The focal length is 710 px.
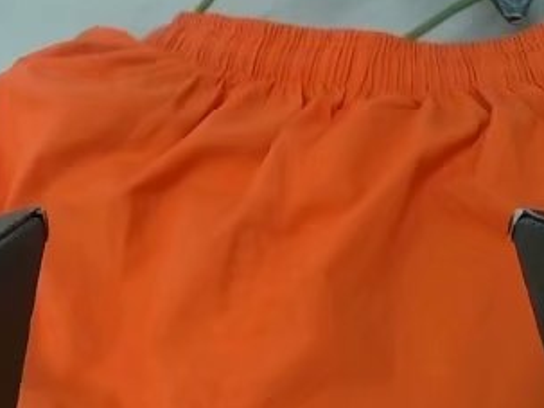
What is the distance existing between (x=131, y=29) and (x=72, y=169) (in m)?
0.12

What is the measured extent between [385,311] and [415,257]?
0.074 feet

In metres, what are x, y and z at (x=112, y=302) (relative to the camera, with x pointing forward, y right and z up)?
(0.270, -0.061, -0.038)

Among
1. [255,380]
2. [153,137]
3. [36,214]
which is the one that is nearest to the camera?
[36,214]

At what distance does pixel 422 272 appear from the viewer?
0.24m

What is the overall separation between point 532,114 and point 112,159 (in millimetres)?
171

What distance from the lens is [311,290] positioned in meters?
0.25

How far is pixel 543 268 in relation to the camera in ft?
0.34

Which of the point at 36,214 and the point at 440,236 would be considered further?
the point at 440,236

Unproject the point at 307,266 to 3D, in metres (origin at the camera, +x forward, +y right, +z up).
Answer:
(0.257, 0.012, -0.022)

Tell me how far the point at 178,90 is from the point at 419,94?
0.347 ft

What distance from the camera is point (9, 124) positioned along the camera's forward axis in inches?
12.87

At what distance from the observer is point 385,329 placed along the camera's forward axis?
237 mm

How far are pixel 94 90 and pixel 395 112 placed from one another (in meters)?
0.14

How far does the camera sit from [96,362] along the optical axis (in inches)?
10.11

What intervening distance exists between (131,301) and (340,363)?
0.276 feet

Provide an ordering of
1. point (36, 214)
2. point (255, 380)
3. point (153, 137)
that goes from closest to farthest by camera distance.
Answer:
1. point (36, 214)
2. point (255, 380)
3. point (153, 137)

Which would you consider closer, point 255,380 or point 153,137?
point 255,380

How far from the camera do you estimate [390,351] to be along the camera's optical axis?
23.2 centimetres

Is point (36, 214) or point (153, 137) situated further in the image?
point (153, 137)

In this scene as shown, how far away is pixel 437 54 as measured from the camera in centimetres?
29.6

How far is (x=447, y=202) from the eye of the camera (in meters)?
0.26

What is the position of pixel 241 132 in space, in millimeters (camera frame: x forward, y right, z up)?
(296, -13, 30)
